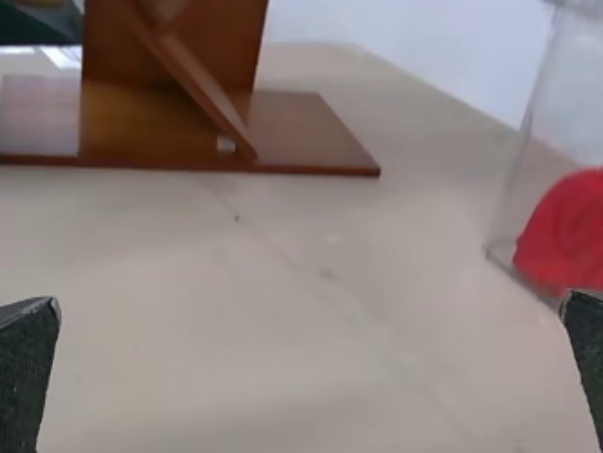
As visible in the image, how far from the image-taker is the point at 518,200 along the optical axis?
1.516 feet

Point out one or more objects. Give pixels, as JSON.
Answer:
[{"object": "bookshelf", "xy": [158, 78]}]

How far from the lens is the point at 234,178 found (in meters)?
0.516

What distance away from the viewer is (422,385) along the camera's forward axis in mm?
355

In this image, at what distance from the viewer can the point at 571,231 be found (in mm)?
429

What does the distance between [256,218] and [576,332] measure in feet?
1.240

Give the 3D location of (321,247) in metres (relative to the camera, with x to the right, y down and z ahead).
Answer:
(0.012, 0.013, 0.454)

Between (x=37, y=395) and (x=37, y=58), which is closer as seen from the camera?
(x=37, y=395)

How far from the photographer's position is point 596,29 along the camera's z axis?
15.91 inches

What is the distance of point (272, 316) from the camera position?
1.249ft

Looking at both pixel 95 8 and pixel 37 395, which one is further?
pixel 95 8

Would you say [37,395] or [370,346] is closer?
[37,395]

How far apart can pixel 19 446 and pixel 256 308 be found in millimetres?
301

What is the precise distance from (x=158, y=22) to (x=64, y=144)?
0.111 metres

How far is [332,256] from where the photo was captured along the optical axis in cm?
44.7

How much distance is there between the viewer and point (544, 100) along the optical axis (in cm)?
44.0

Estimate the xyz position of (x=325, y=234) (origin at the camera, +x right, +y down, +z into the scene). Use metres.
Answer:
(0.014, 0.006, 0.470)

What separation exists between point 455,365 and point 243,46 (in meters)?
0.370
